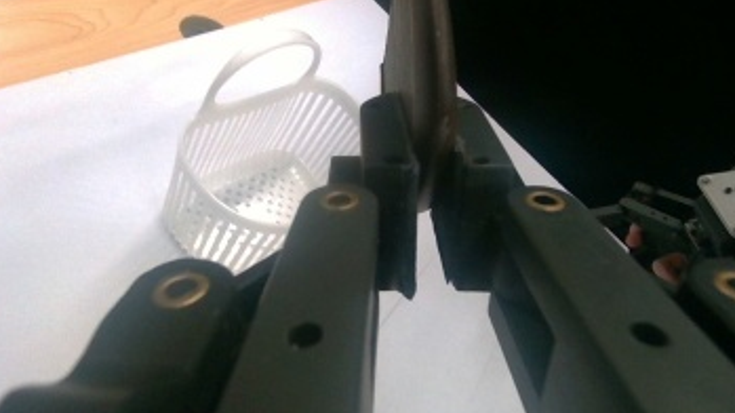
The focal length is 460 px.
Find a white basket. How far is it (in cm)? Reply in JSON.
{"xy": [260, 146], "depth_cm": 35.7}
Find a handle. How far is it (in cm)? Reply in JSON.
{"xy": [279, 38], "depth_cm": 25.4}
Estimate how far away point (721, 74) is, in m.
0.87
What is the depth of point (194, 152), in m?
0.29
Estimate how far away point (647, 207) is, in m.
0.41
